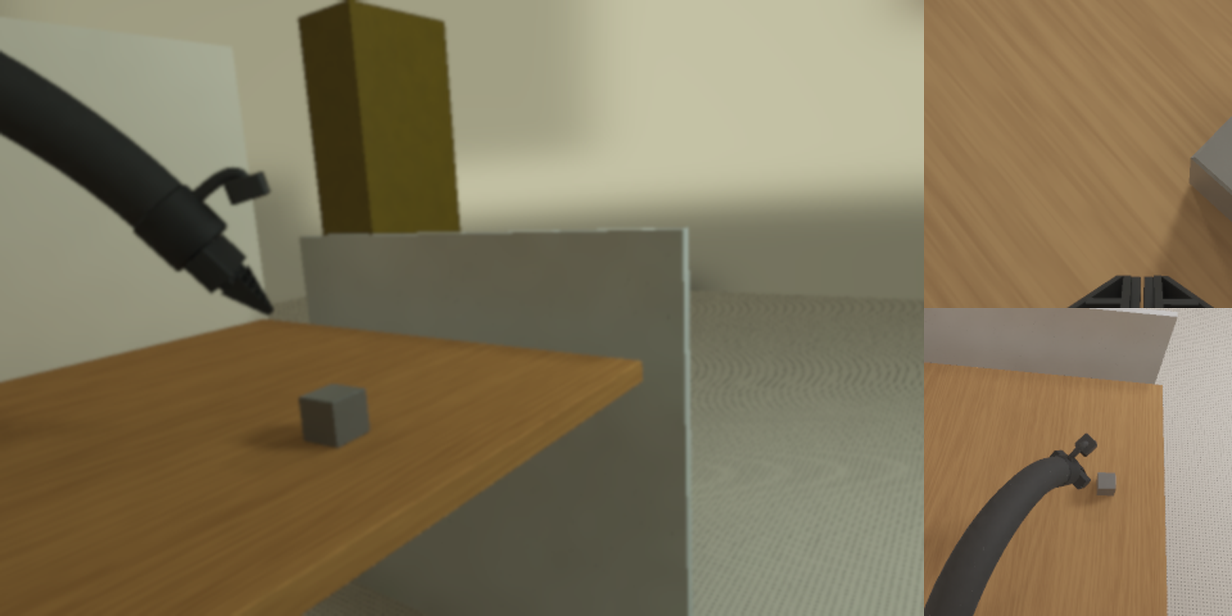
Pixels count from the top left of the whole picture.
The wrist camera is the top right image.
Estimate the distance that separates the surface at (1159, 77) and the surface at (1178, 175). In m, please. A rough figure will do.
0.05 m

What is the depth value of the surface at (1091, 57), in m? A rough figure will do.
0.27 m

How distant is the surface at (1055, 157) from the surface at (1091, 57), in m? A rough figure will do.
0.06 m

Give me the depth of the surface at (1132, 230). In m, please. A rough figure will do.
0.24 m

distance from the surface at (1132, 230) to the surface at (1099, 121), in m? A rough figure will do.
0.06 m

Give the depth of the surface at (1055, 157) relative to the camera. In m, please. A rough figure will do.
0.26 m

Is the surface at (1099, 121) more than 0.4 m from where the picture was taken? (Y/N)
N

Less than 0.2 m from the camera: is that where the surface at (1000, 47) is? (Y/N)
N

